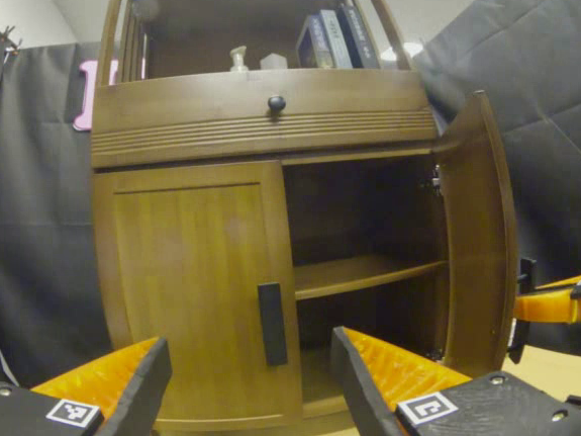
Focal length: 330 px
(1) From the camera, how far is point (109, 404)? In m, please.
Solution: around 0.075 metres
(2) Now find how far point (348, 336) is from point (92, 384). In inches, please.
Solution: around 4.1 inches
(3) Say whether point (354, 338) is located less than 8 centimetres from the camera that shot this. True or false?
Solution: false
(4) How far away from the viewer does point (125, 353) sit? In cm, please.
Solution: around 10.9 centimetres
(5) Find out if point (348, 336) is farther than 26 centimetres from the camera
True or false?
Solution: false
